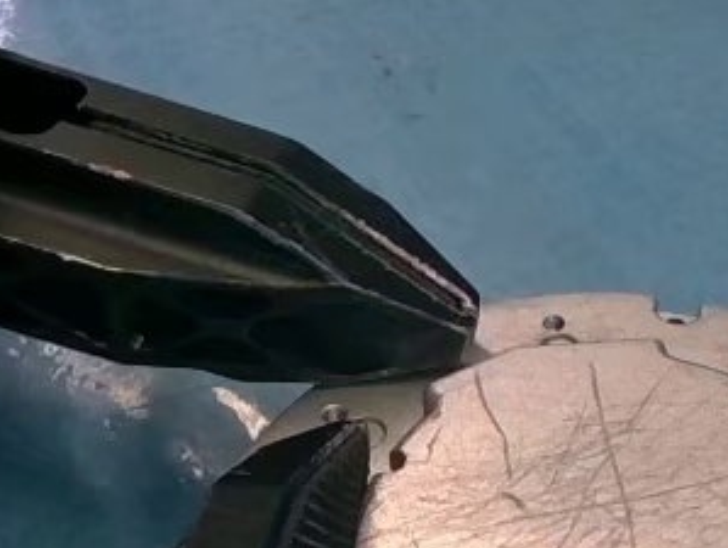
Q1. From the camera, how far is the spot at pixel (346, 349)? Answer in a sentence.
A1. The spot at pixel (346, 349) sits 4.4 in from the camera.

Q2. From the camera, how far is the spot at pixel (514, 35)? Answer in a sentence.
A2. The spot at pixel (514, 35) sits 9.5 in from the camera.

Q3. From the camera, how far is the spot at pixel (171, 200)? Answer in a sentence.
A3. The spot at pixel (171, 200) sits 4.3 in from the camera.

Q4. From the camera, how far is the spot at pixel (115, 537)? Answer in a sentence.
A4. The spot at pixel (115, 537) sits 5.6 in from the camera.

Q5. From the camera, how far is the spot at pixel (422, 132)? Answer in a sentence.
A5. The spot at pixel (422, 132) sits 8.4 in from the camera.

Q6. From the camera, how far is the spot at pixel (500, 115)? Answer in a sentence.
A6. The spot at pixel (500, 115) sits 8.6 in from the camera.

